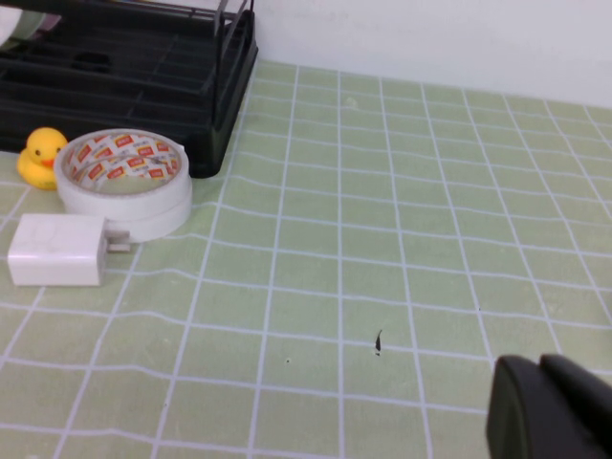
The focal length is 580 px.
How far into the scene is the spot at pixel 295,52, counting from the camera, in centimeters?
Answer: 67.5
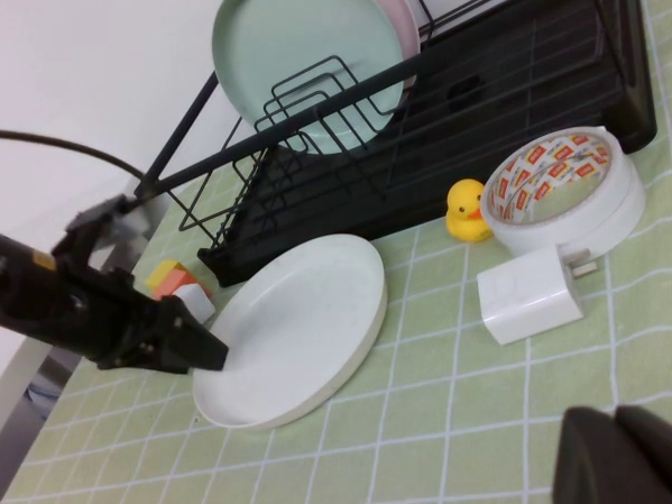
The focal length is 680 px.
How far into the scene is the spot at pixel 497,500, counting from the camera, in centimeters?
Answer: 35.4
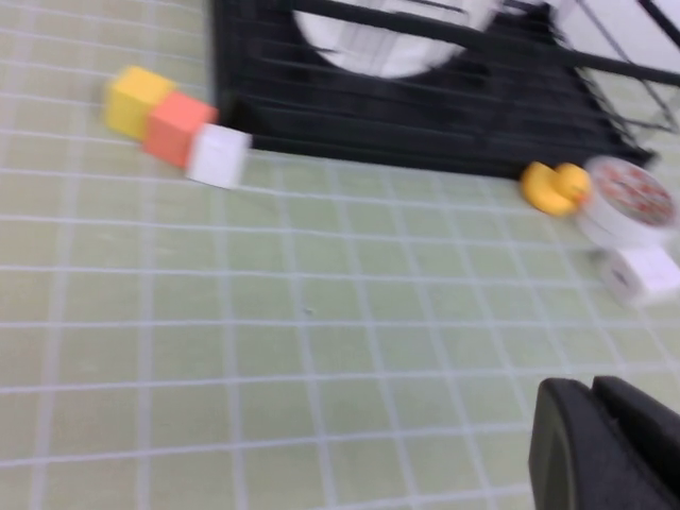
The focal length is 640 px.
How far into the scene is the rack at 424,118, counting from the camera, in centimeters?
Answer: 59.5
